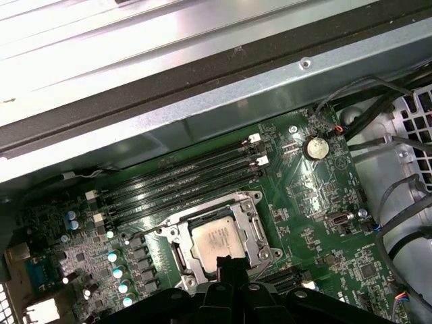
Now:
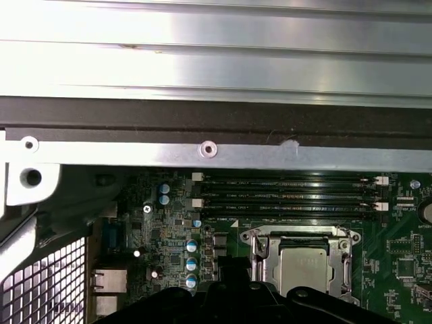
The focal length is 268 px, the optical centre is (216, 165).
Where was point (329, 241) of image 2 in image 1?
[231, 207]
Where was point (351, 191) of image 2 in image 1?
[237, 156]
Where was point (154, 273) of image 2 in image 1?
[86, 291]
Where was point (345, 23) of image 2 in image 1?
[189, 10]
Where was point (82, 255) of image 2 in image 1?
[4, 300]
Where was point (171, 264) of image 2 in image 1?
[104, 278]
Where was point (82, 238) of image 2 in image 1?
[0, 285]
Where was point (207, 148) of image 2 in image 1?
moved
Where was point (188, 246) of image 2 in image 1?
[109, 257]
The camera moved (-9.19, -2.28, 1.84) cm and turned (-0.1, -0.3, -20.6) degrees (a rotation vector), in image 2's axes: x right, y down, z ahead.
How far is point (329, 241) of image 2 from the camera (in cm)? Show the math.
Match in image 1: (231, 207)
Lens distortion: small
With the camera's turn undone = (231, 207) rotated by (0.1, 0.3, 20.6) degrees = (217, 209)
Parallax in x = 217 - 329 = -112 px
Pixels from centre = 217 - 216 = 1 px
Depth = (focal length × move right - pixels from centre × move ahead) / parallax = (268 × (-9.19) - 1 × 1.84) / (-112) = (-2462.92 - 1.84) / (-112) = -2464.76 / (-112) = 22.0 cm
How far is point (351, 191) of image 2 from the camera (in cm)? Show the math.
Match in image 1: (237, 156)
Lens distortion: small
With the camera's turn undone = (237, 156) rotated by (0.1, 0.3, 20.6) degrees = (240, 164)
Parallax in x = 240 - 351 = -111 px
Pixels from centre = 240 - 216 = 24 px
Depth = (focal length × move right - pixels from centre × move ahead) / parallax = (268 × (-9.19) - 24 × 1.84) / (-111) = (-2462.92 - 44.16) / (-111) = -2507.08 / (-111) = 22.6 cm
